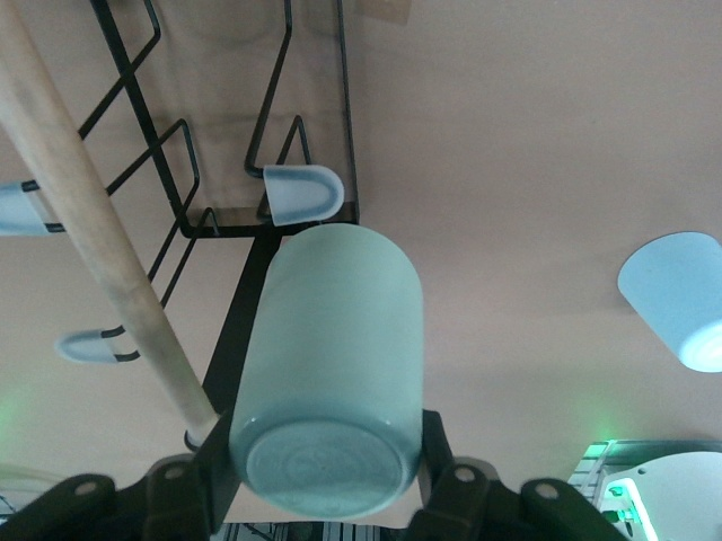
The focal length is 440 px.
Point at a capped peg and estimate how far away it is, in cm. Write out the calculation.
Position in the image: (302, 194)
Edges: (268, 196), (343, 187)
Apparent size = √((343 - 268)² + (196 - 187)²) = 76 px
Physical size ≈ 2.4 cm
Depth = focal length × physical size / apparent size = 440 × 2.4 / 76 = 13.9 cm
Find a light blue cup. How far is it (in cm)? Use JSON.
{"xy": [678, 299], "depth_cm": 30.1}
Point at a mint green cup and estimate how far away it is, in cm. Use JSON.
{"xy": [333, 361], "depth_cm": 12.8}
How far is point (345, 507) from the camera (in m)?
0.136
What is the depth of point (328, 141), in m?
0.284
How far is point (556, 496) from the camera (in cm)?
10.2
